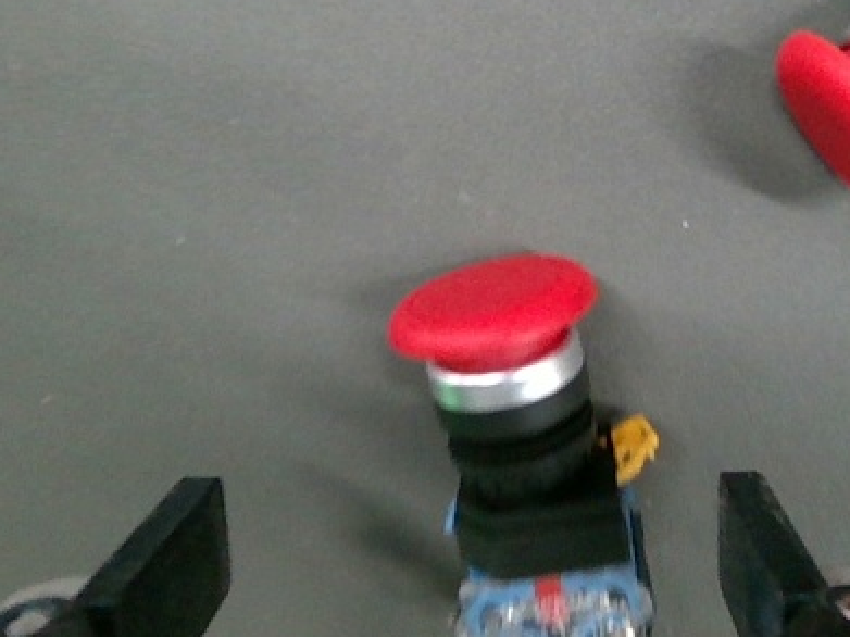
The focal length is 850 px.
Operator: Give the two-axis move, ignoring depth, that centers the gripper on the red button at (494, 314).
Robot: Right: 0 centimetres, then up: 5 centimetres.
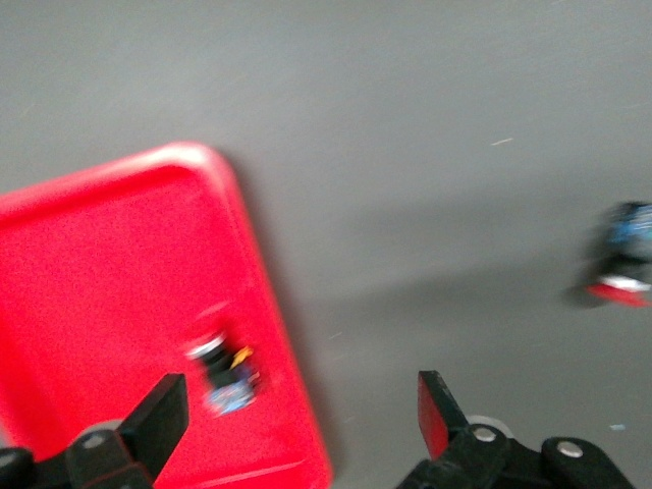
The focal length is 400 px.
Operator: Give the two-axis move, ignoring depth, that centers the gripper on the red tray at (92, 276).
Robot: Left: 19 centimetres, then up: 2 centimetres.
